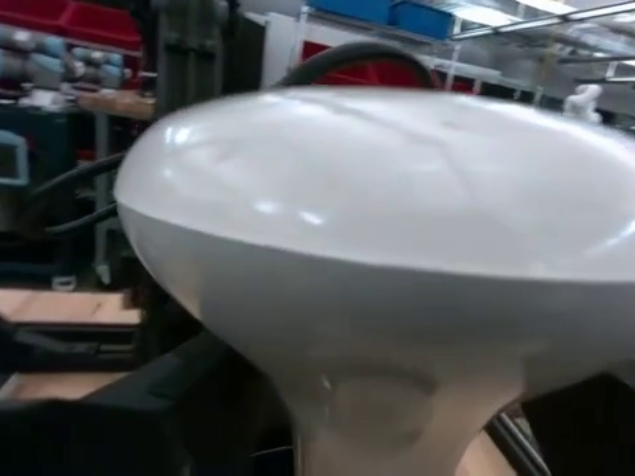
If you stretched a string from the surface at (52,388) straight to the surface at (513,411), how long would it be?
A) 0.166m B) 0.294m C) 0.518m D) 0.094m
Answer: C
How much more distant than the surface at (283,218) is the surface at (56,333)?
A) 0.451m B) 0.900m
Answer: A
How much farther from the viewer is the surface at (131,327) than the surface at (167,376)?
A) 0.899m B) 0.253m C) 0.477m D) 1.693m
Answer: C
